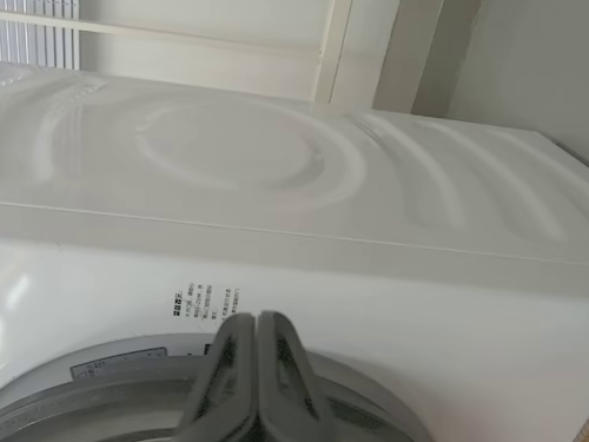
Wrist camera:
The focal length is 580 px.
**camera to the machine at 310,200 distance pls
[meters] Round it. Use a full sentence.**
Measured from the camera, the machine at 310,200 is 0.53 meters away.

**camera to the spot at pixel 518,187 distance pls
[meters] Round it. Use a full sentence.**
Measured from the camera, the spot at pixel 518,187 is 0.67 meters away.

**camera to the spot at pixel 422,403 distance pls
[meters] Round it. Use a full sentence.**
Measured from the camera, the spot at pixel 422,403 is 0.50 meters away.

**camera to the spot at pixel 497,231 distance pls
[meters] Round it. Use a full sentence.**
Measured from the camera, the spot at pixel 497,231 is 0.54 meters away.

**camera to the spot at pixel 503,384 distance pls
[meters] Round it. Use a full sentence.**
Measured from the camera, the spot at pixel 503,384 is 0.50 meters away.

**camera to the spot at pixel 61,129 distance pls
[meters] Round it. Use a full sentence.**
Measured from the camera, the spot at pixel 61,129 is 0.59 meters away.

